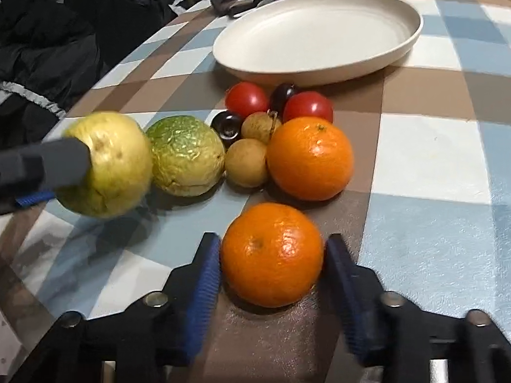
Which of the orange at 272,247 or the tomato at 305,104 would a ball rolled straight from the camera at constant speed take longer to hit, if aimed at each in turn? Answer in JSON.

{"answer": "the tomato"}

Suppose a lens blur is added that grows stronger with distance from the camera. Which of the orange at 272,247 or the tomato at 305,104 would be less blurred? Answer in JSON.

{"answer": "the orange"}

